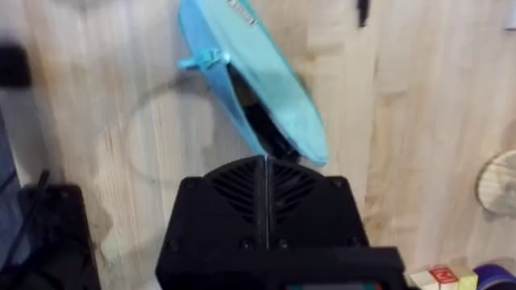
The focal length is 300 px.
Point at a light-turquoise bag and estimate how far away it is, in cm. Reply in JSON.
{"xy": [237, 57], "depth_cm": 26.7}
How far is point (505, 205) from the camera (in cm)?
44.5
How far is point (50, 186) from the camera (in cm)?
36.4
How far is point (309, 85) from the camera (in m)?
0.371
